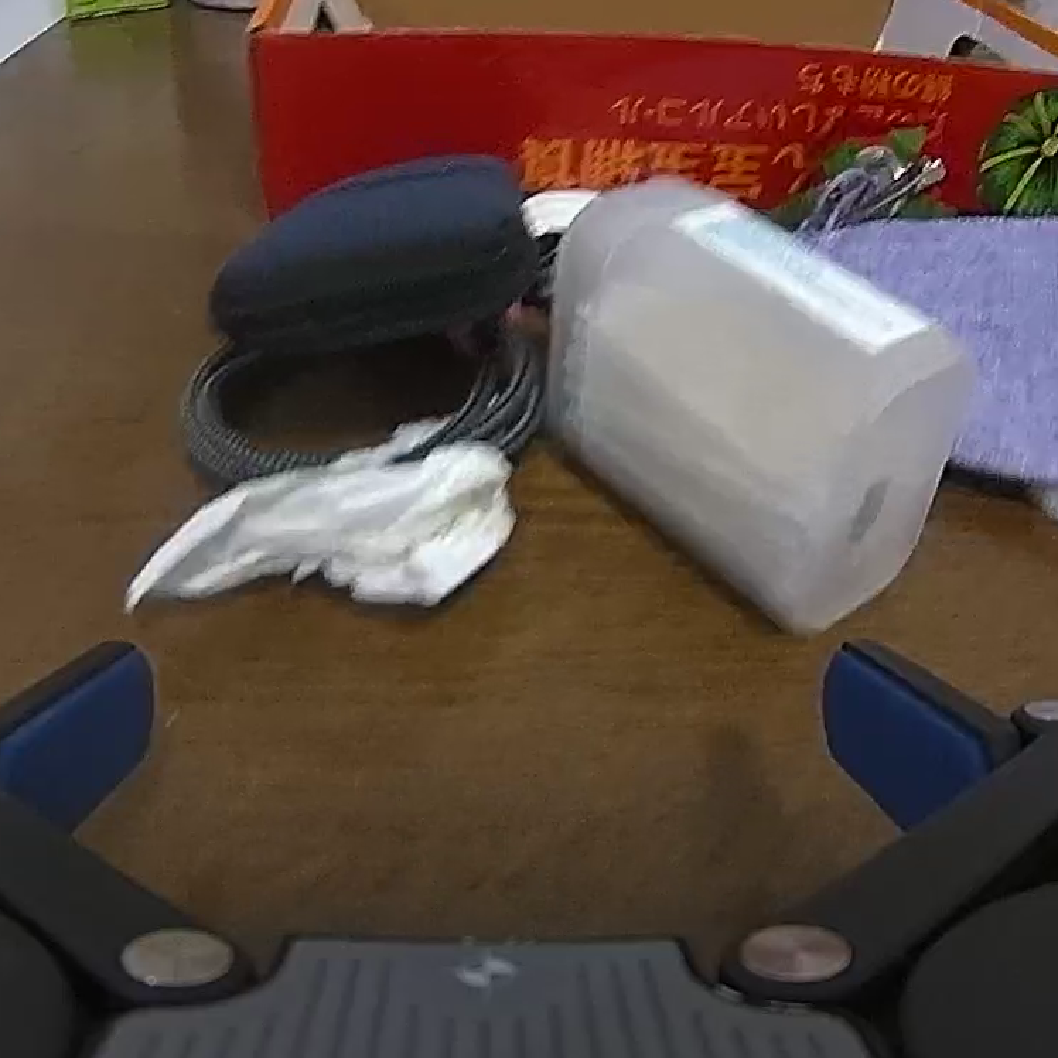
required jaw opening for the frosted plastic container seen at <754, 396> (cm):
9
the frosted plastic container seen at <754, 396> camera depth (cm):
19
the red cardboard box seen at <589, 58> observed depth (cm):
33
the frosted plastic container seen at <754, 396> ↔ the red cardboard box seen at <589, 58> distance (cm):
17
